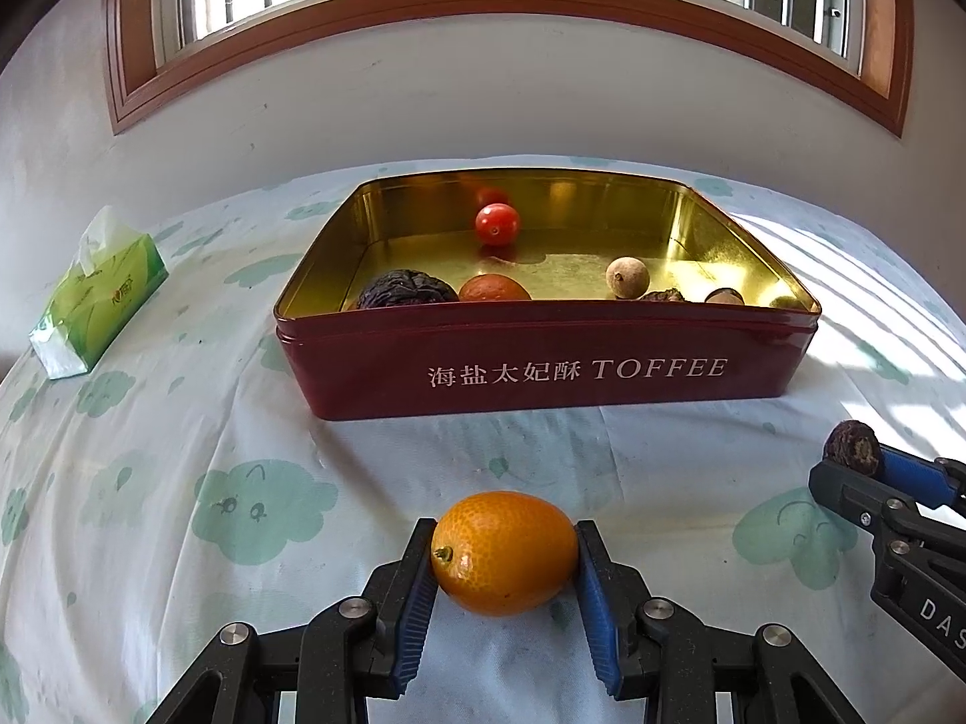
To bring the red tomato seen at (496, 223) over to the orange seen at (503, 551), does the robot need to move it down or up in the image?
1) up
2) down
2)
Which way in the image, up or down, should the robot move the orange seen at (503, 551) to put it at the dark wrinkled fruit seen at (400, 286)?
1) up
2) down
1)
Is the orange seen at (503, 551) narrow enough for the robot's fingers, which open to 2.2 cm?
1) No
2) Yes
1)
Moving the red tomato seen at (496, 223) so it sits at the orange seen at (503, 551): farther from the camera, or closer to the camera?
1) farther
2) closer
2)
